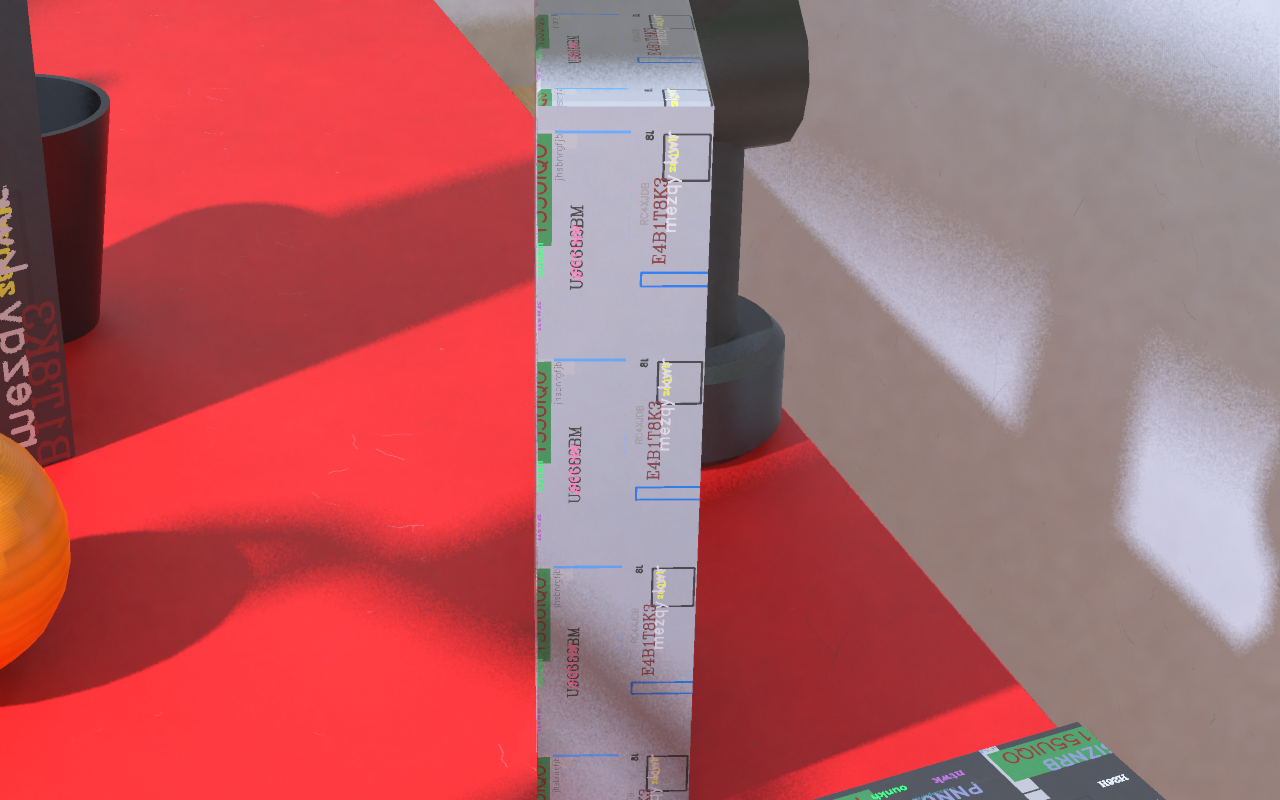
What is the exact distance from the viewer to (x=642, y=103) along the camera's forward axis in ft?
1.502

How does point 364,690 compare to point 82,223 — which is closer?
point 364,690

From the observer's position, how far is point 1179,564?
3.924 feet

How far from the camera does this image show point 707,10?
64.3 centimetres

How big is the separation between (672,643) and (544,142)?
0.127m

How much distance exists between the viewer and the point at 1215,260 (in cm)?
112.5

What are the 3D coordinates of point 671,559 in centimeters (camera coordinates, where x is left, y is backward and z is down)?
(-0.7, -50.7, 3.6)

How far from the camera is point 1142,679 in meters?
1.250

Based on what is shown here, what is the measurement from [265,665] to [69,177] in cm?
22.1

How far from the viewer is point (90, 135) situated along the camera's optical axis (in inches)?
29.01

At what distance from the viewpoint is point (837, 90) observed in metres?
1.554

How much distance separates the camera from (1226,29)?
1089 mm

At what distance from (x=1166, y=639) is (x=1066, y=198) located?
254mm

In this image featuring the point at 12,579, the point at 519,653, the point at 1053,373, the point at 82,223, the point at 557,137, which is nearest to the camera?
the point at 557,137

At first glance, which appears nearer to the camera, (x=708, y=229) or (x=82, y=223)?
(x=708, y=229)

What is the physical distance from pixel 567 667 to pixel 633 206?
0.381ft

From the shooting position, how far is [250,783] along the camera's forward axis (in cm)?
54.7

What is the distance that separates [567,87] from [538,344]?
5.6cm

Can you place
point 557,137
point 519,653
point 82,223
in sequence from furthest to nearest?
point 82,223 > point 519,653 > point 557,137

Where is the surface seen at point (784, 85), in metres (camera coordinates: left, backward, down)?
(-0.042, -0.654, -0.092)

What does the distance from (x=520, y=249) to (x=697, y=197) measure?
1.267 ft

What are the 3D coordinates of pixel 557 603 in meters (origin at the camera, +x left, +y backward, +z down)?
(0.019, -0.511, 0.047)

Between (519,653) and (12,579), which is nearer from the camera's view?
(12,579)
